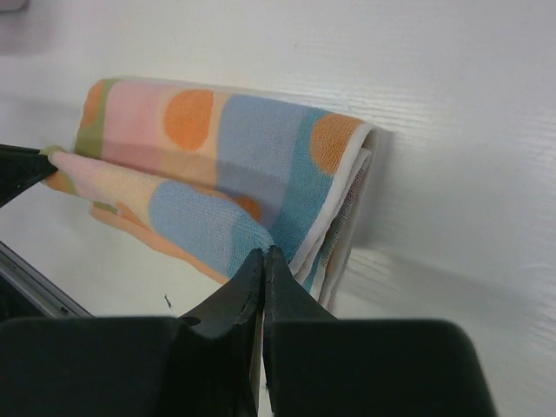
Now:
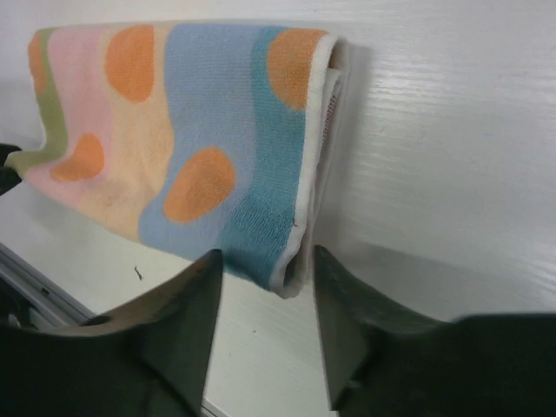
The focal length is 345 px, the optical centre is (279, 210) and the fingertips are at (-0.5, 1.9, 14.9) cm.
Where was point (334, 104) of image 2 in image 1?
[361, 176]
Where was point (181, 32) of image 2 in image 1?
[238, 101]
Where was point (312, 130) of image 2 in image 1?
[335, 192]
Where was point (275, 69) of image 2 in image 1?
[317, 141]
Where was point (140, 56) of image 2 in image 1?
[198, 114]
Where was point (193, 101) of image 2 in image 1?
[239, 156]
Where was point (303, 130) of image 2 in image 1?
[327, 192]
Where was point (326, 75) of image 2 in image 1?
[358, 152]
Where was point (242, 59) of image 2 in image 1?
[290, 130]
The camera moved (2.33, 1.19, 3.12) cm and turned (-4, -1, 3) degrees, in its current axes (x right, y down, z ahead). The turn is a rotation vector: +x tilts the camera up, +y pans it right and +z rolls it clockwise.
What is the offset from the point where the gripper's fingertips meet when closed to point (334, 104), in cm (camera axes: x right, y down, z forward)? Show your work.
In image 1: (361, 176)
Lens distortion: small
With the camera's turn undone = (361, 176) rotated by (4, 1, -3) degrees = (366, 147)
Shift in y = 147 - 104 = 43 px
Pixels from centre = 147 - 210 = -63 px
Depth = (focal length · move down - pixels from centre · move ahead) / shift = (345 · 1.19 - (-63) · 3.12) / 43 = (410.55 - (-196.56)) / 43 = 607.11 / 43 = 14.1 cm
Right of the camera = (x - centre x) · depth / focal length = (334 - 279) · 14.1 / 345 = 2.2 cm
Down from the camera = (y - centre y) · depth / focal length = (104 - 210) · 14.1 / 345 = -4.3 cm
Offset = (right, down, depth) - fingertips = (2.2, -4.3, 14.1) - (-0.5, 1.9, 14.9) = (2.7, -6.2, -0.8) cm
Between the fingers? no
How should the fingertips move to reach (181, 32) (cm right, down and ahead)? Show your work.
In image 1: (238, 101)
Lens distortion: small
With the camera's turn undone = (238, 101) rotated by (4, 1, -3) degrees = (237, 76)
Shift in x = 237 - 181 = 56 px
Pixels from centre = 237 - 279 = -42 px
Depth = (focal length · move right - pixels from centre · move ahead) / shift = (345 · 2.33 - (-42) · 3.12) / 56 = (803.85 - (-131.04)) / 56 = 934.89 / 56 = 16.7 cm
Right of the camera = (x - centre x) · depth / focal length = (181 - 279) · 16.7 / 345 = -4.7 cm
Down from the camera = (y - centre y) · depth / focal length = (32 - 210) · 16.7 / 345 = -8.6 cm
Offset = (right, down, depth) - fingertips = (-4.7, -8.6, 16.7) - (-0.5, 1.9, 14.9) = (-4.2, -10.5, 1.8) cm
Between the fingers? no
